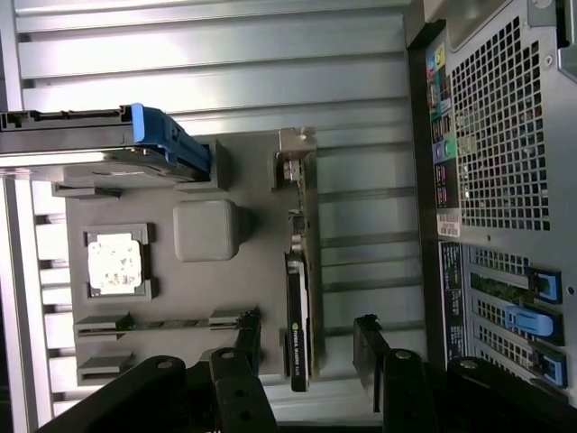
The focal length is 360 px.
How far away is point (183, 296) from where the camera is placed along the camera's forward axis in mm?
307

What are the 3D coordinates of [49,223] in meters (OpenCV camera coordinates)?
(-0.212, 0.002, 0.312)

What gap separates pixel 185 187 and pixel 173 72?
0.114 metres

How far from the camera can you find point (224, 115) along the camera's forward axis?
310mm

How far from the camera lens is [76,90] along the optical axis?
0.310 meters

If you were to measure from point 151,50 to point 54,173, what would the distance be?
0.558 feet

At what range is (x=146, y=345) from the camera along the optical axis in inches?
12.07

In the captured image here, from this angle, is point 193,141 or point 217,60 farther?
point 217,60

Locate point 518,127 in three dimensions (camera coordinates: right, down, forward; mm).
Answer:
(122, -49, 186)

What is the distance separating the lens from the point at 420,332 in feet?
1.020

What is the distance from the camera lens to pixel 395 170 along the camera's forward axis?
1.010 feet

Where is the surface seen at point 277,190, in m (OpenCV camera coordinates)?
(-0.009, -0.026, 0.303)

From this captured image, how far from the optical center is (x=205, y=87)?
0.309 meters

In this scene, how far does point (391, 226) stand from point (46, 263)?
0.308 meters

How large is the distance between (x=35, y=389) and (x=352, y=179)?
340 mm

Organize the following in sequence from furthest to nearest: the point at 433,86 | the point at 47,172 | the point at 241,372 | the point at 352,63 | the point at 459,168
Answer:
the point at 352,63 > the point at 433,86 > the point at 459,168 > the point at 47,172 > the point at 241,372

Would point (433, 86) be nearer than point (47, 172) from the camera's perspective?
No

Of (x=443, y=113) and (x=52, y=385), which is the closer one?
(x=443, y=113)

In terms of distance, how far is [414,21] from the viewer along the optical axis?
0.274 m

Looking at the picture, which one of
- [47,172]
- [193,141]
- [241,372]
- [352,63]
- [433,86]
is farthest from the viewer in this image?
[352,63]

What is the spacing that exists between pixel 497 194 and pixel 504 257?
5.4 cm

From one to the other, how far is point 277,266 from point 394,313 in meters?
0.111

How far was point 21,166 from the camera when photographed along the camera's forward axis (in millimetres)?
162
